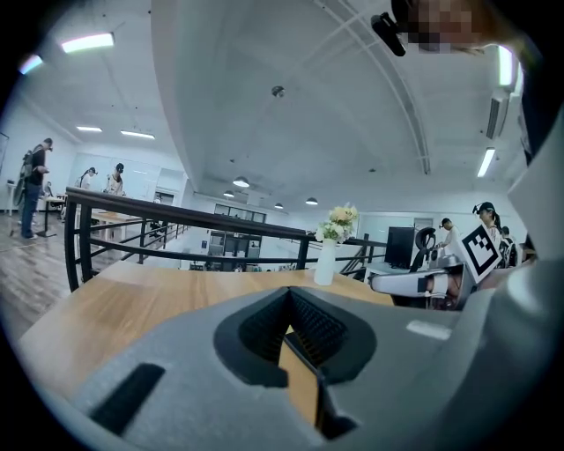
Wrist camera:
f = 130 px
### Let me know the depth of pixel 245,186. Answer in meters. Leave out the unit.
4.03

### ok so pixel 254,187 and the vase at 327,262, which one is further away from the camera in this shot
pixel 254,187

### does pixel 240,137 sit further than 2m away from the lens
Yes

### Judging by depth only, is pixel 352,249 nearer to the viewer than pixel 178,303?
No

### The vase at 327,262 is how far from pixel 270,152, in meters? Leave out the unit.
3.83

### How much is the distance from pixel 240,137 to pixel 245,186, in meters? Leave out the unit.
1.45

### Looking at this photo, what's the depth of pixel 382,163, in meters? Leave out the unit.
3.20

### How far away from the viewer does pixel 270,152 sit, in meters? Leave out the unit.
3.64

